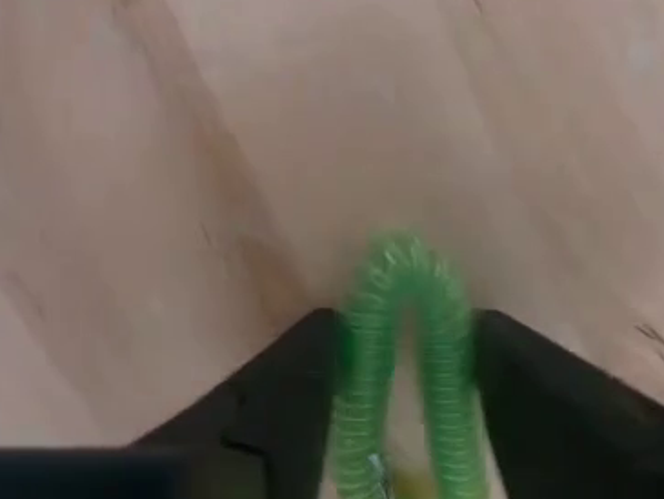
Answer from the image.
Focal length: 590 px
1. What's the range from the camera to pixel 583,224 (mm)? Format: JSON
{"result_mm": 102}
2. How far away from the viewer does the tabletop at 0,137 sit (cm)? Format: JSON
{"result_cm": 10.1}
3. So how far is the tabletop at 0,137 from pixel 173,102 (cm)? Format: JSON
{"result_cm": 3.0}
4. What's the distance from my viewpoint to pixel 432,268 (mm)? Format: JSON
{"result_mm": 103}
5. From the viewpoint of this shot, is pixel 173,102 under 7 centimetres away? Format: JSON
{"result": false}
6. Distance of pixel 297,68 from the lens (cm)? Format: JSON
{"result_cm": 9.7}
